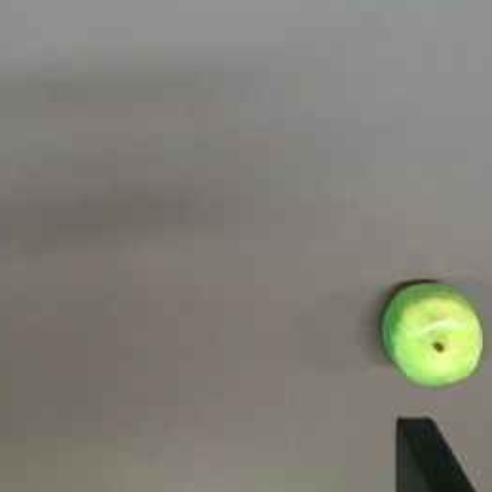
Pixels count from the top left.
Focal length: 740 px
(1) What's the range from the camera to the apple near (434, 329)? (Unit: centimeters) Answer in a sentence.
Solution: The camera is separated from the apple near (434, 329) by 58.1 centimeters.
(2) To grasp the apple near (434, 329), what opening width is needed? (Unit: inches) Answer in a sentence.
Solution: To grasp the apple near (434, 329), the gripper must open about 3.0 inches.
